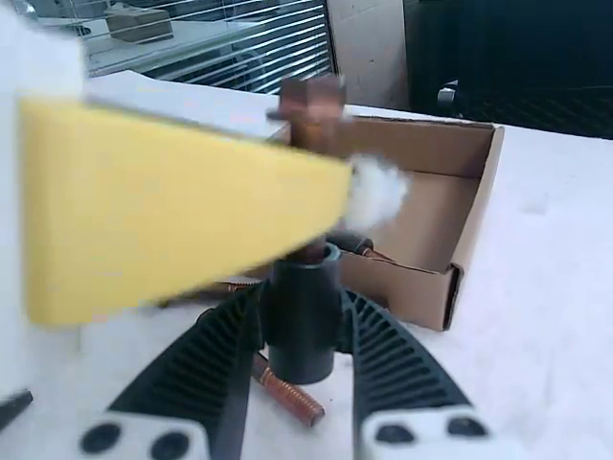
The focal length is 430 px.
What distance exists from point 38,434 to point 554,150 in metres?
0.406

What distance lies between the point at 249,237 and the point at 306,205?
0.68 inches

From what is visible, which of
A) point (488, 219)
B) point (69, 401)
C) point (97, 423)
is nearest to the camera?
point (97, 423)

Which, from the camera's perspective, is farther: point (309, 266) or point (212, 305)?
point (212, 305)

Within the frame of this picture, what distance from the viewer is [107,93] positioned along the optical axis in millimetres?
562

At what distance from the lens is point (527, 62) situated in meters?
0.630

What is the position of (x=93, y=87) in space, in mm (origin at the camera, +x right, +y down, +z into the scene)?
(-301, -192, 583)

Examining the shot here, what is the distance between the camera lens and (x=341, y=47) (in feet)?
3.094

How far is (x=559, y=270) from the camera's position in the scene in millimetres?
247

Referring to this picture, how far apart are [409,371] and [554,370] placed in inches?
5.30

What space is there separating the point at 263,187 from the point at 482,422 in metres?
0.057

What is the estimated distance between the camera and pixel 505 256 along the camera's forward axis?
259 mm

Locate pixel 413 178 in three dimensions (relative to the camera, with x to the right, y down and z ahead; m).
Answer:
(0.075, -0.040, 0.338)

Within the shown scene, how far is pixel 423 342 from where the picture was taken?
206 mm

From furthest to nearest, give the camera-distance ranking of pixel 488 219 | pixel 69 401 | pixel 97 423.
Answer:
1. pixel 488 219
2. pixel 69 401
3. pixel 97 423

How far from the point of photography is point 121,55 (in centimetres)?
66.7

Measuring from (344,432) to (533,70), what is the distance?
634 millimetres

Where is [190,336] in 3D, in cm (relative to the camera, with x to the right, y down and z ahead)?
(-3.0, 2.5, 10.3)

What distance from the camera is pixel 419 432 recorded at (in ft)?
0.246

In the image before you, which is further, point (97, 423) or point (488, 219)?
point (488, 219)

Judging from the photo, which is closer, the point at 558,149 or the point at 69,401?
the point at 69,401

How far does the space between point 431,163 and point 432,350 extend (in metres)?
0.174

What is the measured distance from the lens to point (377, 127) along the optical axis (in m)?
0.339
